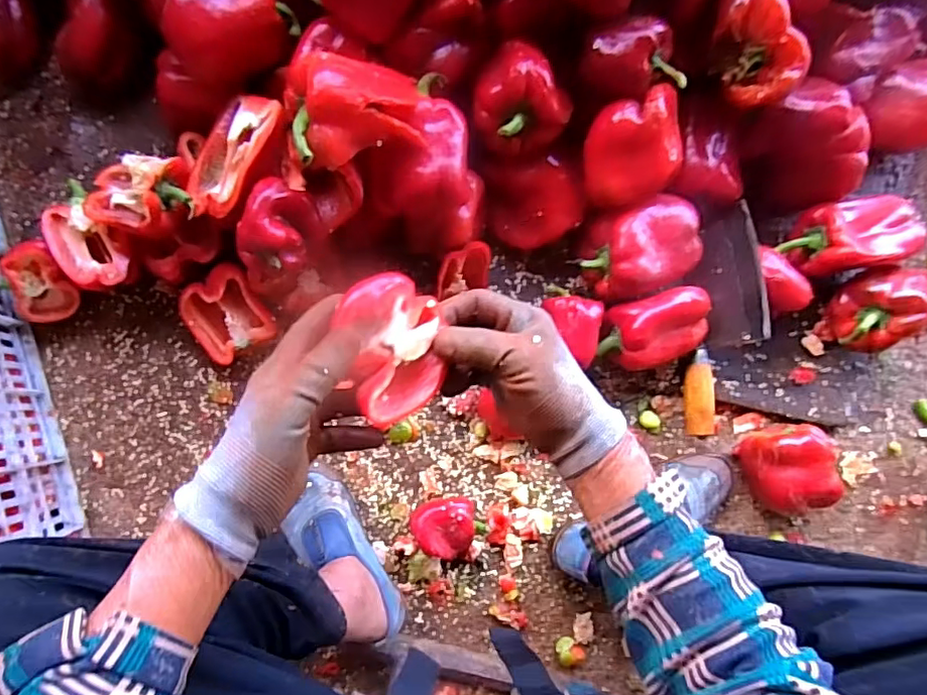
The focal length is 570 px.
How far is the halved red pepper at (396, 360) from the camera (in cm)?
37.2
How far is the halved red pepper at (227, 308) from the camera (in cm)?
64.2
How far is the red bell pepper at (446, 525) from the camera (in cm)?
66.3
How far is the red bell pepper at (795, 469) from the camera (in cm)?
66.6
